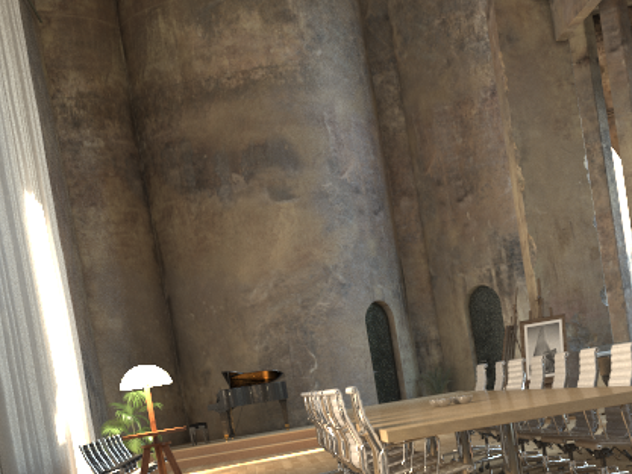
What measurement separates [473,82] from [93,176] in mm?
7827

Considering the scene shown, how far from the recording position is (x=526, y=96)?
20.8 metres

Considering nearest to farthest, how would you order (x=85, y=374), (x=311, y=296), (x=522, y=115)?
(x=522, y=115) < (x=85, y=374) < (x=311, y=296)

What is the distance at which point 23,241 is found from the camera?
18.6 metres

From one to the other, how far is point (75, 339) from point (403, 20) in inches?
432

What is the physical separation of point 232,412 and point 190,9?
790 centimetres

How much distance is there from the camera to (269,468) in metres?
19.2

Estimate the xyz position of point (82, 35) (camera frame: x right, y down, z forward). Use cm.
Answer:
(-454, -385, 2792)

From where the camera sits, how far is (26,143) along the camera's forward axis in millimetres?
20779

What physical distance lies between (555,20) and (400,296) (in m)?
8.95

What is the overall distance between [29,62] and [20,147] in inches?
196

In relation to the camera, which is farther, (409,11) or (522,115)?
(409,11)

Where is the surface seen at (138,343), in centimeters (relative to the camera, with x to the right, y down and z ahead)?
(-356, 215, 2729)

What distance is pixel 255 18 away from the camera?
2737cm

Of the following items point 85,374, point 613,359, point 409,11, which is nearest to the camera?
point 613,359

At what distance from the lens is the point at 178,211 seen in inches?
1091

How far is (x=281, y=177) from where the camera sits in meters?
27.0

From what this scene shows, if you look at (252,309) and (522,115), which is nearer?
(522,115)

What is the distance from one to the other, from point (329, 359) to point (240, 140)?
4.62 m

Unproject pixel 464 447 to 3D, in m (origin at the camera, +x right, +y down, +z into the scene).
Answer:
(1.09, 1.55, 9.76)

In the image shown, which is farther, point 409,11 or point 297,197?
point 409,11

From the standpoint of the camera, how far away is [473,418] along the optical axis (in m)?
7.08

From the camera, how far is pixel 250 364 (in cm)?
2675
